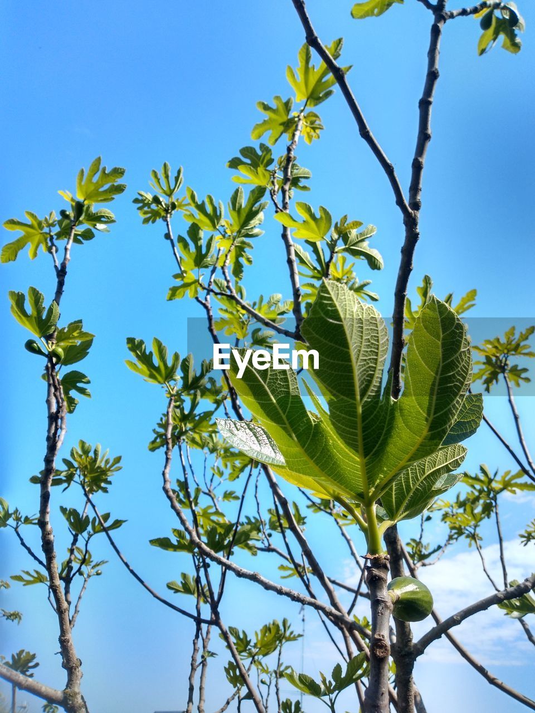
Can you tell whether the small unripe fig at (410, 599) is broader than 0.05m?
No.

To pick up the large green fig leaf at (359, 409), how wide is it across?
0.140m.

